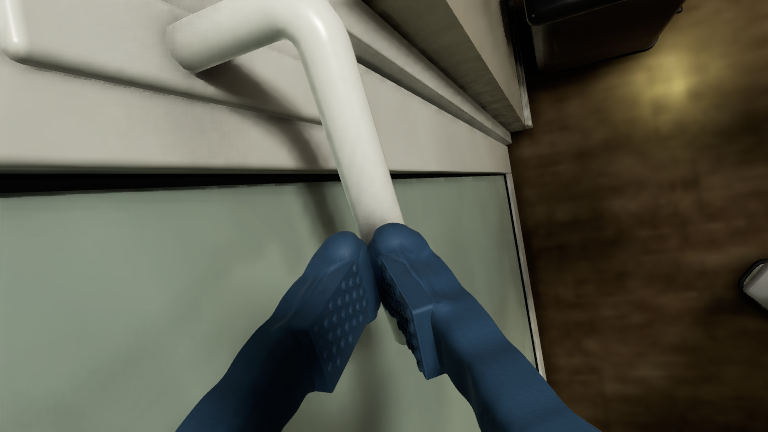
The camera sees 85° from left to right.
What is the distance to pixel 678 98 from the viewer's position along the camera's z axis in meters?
1.002

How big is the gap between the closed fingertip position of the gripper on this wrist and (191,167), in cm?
6.9

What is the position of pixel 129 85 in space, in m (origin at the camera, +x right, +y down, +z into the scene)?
(-0.074, -0.038, 0.121)

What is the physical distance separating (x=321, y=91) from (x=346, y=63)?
0.035ft

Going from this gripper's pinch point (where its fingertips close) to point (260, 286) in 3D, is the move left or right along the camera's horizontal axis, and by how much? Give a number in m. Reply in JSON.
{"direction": "left", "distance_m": 0.050}

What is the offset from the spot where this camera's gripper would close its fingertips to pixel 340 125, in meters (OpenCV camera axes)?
(-0.010, -0.042, -0.013)

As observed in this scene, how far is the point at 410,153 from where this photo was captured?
35.3cm

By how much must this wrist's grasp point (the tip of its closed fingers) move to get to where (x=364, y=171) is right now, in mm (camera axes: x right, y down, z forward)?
(-3, -29, -9)

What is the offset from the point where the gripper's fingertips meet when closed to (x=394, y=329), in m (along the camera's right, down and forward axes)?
(0.006, 0.025, 0.012)

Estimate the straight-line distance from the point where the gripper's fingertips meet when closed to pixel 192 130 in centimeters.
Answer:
7.6

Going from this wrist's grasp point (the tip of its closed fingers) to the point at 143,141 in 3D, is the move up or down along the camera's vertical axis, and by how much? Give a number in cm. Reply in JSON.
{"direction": "up", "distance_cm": 3.7}

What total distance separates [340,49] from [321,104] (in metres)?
0.016

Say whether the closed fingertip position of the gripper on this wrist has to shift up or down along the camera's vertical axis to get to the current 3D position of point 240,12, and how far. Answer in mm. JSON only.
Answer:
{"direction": "up", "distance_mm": 73}

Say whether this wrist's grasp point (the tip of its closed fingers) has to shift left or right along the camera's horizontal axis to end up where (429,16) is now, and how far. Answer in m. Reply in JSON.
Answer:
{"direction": "right", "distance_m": 0.037}

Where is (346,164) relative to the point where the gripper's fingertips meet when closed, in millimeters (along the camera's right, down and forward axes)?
(-9, -31, -8)

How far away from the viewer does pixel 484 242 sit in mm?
674

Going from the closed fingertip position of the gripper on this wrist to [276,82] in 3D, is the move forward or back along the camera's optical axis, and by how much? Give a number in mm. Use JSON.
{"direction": "forward", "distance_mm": 46}

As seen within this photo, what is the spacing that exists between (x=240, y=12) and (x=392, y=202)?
0.231 ft

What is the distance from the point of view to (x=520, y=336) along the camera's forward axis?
2.947 feet

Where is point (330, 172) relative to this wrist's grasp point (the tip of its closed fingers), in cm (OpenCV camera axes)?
(-2.7, -4.0, 9.9)
